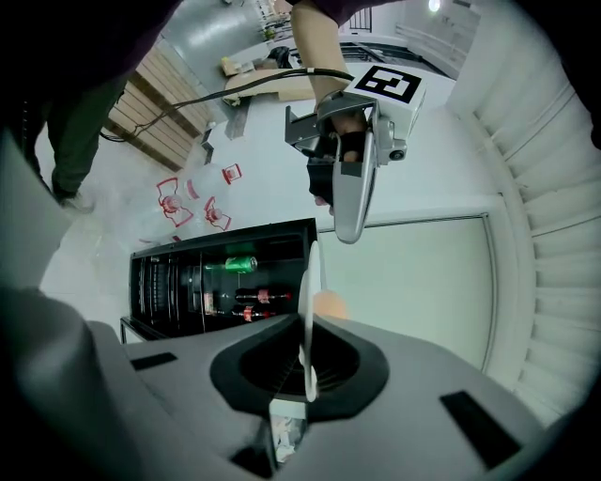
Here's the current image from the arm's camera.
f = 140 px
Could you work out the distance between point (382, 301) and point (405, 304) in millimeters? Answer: 169mm
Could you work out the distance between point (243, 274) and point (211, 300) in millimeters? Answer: 234mm
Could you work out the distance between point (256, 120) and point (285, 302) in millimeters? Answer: 1544mm
